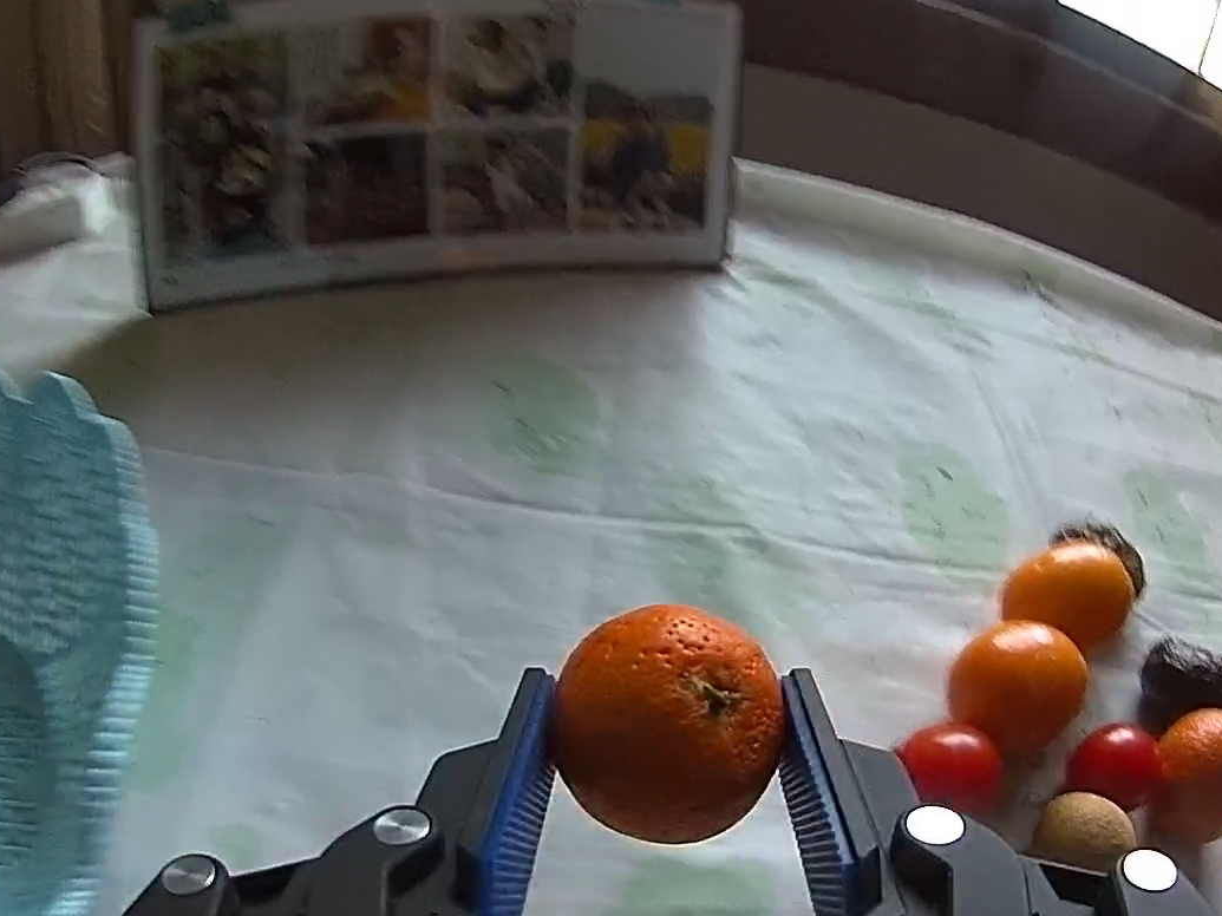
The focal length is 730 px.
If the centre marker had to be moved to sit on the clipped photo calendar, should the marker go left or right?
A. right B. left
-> B
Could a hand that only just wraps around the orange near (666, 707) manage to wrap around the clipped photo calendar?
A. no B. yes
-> A
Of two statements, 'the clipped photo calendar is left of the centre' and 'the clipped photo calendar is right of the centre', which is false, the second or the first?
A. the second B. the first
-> A
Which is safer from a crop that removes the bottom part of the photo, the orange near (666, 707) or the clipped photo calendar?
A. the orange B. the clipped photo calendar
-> B
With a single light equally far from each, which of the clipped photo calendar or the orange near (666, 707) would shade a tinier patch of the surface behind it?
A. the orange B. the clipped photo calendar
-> A
